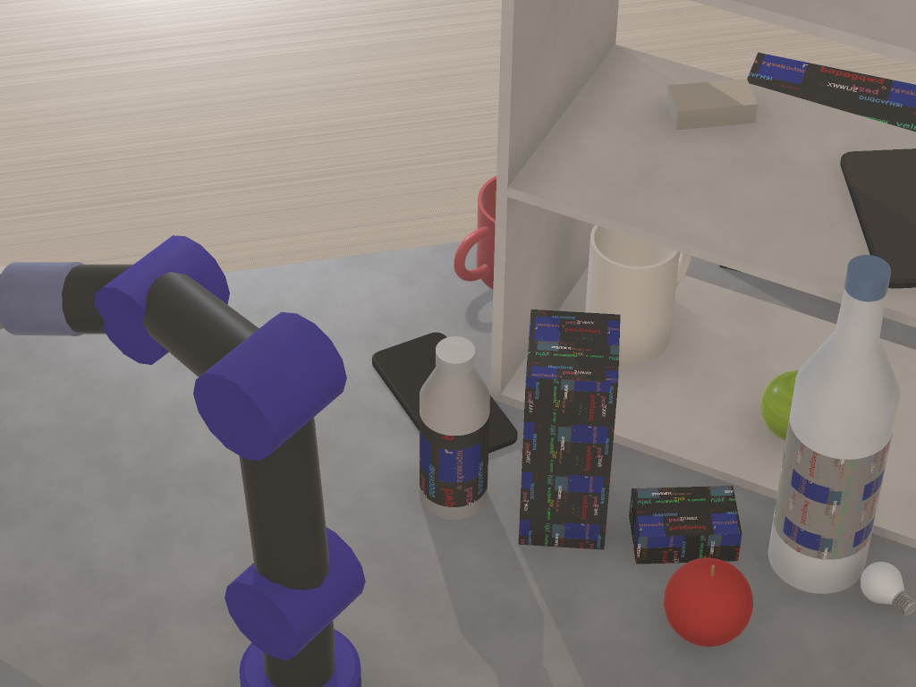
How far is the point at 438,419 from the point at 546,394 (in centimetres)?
10.3

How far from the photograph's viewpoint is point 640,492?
175.5cm

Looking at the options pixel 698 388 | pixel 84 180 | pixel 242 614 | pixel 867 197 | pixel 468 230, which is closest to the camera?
pixel 242 614

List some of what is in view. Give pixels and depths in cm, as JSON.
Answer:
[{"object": "bulb", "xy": [886, 587], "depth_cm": 169.7}]

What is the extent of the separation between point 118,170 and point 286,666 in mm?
841

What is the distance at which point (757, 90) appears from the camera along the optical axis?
5.928ft

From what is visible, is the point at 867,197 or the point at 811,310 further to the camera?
the point at 811,310

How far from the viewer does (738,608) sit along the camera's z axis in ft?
5.415

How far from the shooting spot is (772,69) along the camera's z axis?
6.210 ft

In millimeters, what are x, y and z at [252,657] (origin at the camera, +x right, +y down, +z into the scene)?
(-150, 229, 1629)

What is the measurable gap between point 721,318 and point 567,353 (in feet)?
1.071

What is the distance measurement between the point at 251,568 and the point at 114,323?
0.715ft

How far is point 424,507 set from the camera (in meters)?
1.785

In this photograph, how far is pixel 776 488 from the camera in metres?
1.792

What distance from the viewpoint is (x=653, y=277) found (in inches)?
72.09

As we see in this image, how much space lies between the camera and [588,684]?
1658 mm

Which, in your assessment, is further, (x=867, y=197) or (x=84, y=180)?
(x=84, y=180)

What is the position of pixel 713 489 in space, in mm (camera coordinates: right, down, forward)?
(201, 115, 1758)
